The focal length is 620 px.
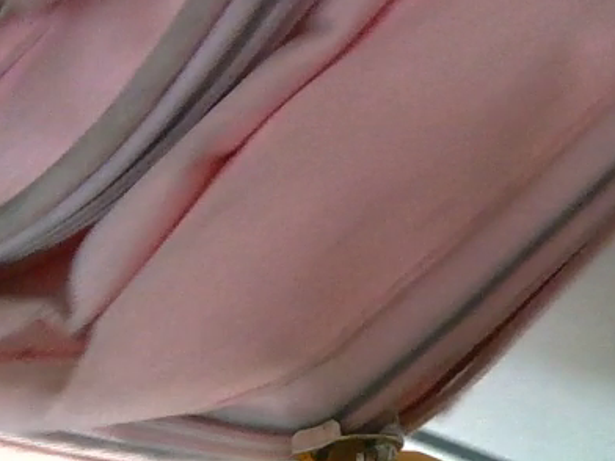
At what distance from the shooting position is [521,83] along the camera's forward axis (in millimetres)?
87

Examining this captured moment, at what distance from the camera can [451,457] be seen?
144 millimetres

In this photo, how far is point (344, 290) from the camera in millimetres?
90

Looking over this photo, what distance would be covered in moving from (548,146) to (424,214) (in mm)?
20

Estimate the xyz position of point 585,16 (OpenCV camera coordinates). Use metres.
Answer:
(0.039, -0.030, 0.086)

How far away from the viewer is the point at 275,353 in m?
0.09

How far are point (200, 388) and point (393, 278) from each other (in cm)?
3.2

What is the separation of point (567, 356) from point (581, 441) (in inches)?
0.73

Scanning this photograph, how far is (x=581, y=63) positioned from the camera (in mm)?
86

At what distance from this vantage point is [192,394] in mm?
91

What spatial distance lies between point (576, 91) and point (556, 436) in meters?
0.08

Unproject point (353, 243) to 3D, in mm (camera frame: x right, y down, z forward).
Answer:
(7, 2, 91)

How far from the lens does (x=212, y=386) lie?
91mm

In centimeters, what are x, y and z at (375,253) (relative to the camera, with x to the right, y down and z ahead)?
(1.0, 0.3, 9.0)

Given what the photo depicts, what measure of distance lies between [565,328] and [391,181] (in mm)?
65

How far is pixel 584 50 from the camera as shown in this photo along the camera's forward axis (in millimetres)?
86

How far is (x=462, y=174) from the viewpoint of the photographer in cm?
8.9
